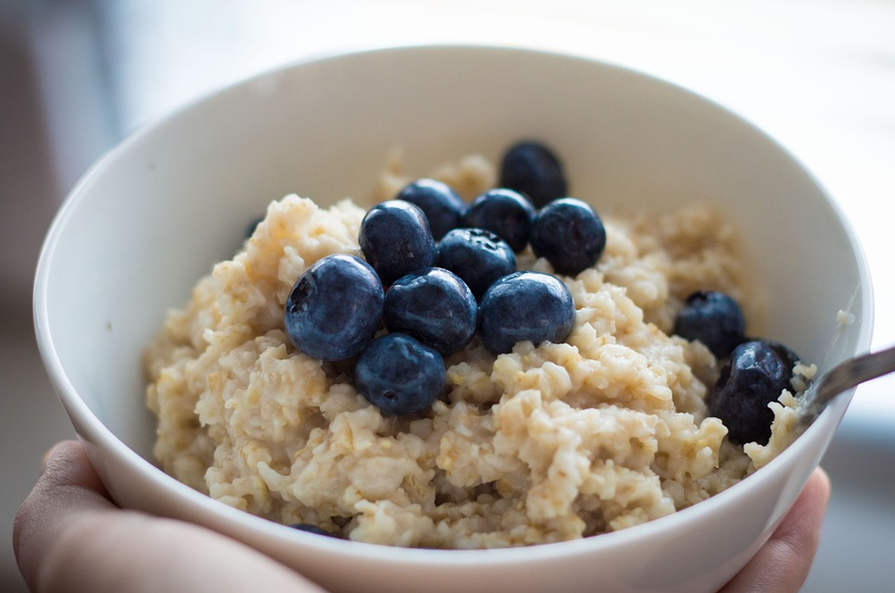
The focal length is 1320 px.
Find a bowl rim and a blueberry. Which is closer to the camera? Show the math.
Bowl rim: at (365, 549), depth ≈ 18.8 cm
Blueberry: at (751, 389), depth ≈ 23.0 cm
Depths: 18.8 < 23.0
Answer: bowl rim
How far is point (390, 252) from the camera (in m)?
0.228
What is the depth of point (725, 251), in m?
0.273
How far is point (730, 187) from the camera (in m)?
0.274
